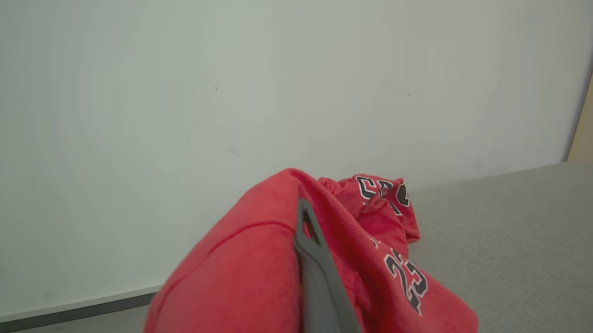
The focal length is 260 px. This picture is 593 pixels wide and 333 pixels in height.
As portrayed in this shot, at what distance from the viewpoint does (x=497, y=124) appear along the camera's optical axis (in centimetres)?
87.5

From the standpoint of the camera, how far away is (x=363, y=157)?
0.784 m

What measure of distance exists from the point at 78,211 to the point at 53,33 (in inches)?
15.66

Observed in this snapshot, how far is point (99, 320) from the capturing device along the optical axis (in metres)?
0.671

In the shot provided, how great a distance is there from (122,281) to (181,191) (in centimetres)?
32.7

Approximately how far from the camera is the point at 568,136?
994 mm

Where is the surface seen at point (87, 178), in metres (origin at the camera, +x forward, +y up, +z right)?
(0.599, -0.027, -0.501)

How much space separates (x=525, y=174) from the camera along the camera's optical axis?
525mm

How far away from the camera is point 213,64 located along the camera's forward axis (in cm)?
61.3

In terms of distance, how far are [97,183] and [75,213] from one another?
9.9cm

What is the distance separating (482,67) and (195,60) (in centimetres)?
81.5

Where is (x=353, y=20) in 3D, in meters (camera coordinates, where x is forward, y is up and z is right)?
(0.665, 0.362, 0.141)

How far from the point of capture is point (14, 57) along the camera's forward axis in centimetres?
50.4

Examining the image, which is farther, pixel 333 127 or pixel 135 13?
pixel 333 127

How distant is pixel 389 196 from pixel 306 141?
403 mm

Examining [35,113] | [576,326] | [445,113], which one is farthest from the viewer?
[445,113]

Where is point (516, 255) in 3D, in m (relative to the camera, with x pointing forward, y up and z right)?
(0.313, -0.114, 0.282)

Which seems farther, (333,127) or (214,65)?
(333,127)

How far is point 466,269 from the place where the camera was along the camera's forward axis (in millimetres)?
305

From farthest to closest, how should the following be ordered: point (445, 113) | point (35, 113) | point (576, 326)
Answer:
1. point (445, 113)
2. point (35, 113)
3. point (576, 326)

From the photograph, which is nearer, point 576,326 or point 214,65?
point 576,326

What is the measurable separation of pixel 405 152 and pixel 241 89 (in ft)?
1.729

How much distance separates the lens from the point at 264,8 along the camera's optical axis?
0.609 m
